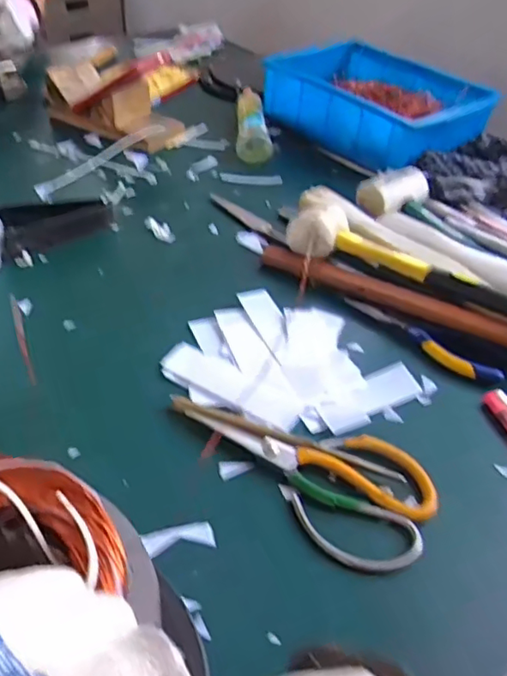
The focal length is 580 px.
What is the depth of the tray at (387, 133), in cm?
83.9
